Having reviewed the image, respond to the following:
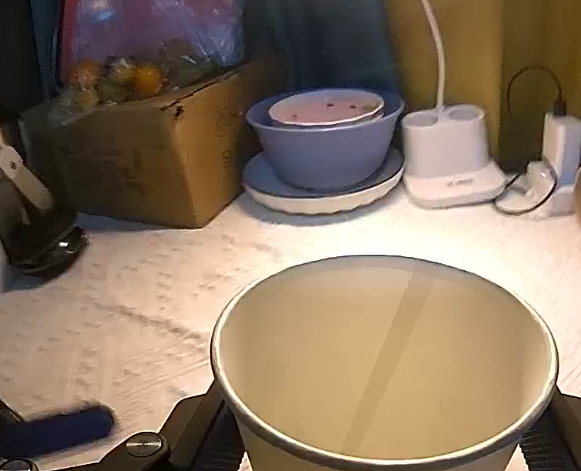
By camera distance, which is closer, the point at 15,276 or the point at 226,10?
the point at 15,276

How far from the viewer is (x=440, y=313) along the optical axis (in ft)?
0.369

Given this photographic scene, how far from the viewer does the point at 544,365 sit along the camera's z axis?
81mm

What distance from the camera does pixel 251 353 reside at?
10.5 cm

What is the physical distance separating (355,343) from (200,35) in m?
0.479

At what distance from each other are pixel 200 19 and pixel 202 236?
0.821 feet

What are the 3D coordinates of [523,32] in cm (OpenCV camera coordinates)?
(23.6, -21.6, 42.0)

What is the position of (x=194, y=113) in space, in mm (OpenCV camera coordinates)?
(-95, -116, 442)

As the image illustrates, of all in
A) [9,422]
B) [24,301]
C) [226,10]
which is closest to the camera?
[9,422]

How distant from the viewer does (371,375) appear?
0.120m

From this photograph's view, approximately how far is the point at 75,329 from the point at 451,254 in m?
0.325

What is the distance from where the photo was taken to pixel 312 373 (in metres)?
0.117

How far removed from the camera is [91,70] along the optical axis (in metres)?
0.441

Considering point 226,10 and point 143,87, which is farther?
point 226,10

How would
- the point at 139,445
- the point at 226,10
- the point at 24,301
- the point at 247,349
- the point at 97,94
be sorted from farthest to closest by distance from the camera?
the point at 226,10 → the point at 97,94 → the point at 24,301 → the point at 247,349 → the point at 139,445

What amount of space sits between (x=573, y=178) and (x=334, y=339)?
0.399 meters

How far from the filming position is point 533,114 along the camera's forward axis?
0.451 metres

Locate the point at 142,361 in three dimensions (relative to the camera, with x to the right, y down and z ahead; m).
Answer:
(-0.110, 0.091, 0.328)

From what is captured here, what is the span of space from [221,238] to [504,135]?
32.7 centimetres

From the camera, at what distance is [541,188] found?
425 mm

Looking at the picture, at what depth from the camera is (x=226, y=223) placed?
48.8 cm

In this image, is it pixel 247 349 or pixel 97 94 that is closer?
pixel 247 349

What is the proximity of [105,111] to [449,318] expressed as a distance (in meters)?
0.428
